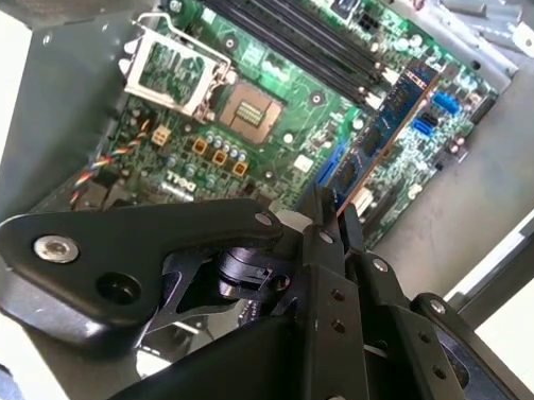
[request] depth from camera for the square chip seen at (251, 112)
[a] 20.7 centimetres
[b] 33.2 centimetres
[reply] [b]
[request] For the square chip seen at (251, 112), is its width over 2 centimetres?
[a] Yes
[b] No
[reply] [a]
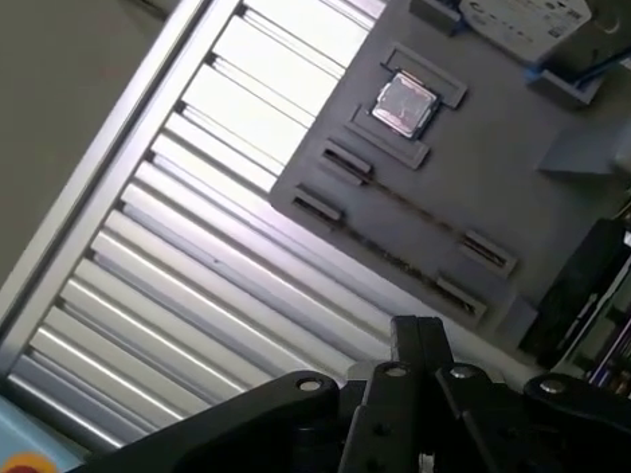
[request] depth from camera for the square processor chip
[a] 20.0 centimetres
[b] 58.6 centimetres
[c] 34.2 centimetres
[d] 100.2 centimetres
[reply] [c]
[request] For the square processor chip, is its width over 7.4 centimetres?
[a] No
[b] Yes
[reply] [a]
